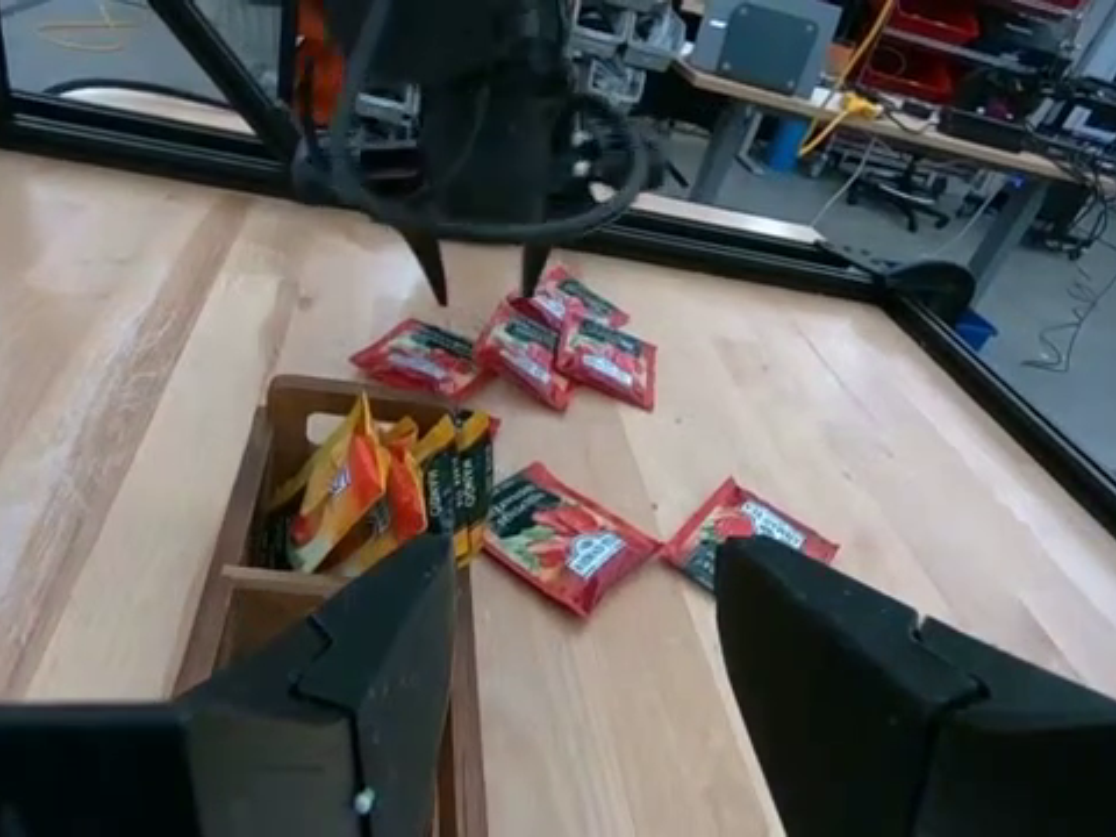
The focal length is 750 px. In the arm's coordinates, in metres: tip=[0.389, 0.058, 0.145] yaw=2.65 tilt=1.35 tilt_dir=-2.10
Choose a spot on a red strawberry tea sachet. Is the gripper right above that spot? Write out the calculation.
Red strawberry tea sachet: pixel (517, 345)
Going straight down, the gripper lands: below the picture
Gap right in the picture ~ 0.017 m
Gap up in the picture ~ 0.319 m
Picture right, in the arm's axes = (cos(yaw), sin(yaw)) = (cos(2.65), sin(2.65)) = (-0.882, 0.472)
Picture up, in the arm's axes = (-sin(yaw), cos(yaw)) = (-0.472, -0.882)
Move = gap right * picture right + gap up * picture up = 0.017 * (-0.882, 0.472) + 0.319 * (-0.472, -0.882) = (-0.166, -0.273) m
Target = tip + move = (0.389, 0.058) + (-0.166, -0.273) = (0.223, -0.215) m
Length of the move = sqrt((-0.166)**2 + (-0.273)**2) = 0.320 m
Lined up (within 0.02 m)? 0.320 >= 0.02, so no
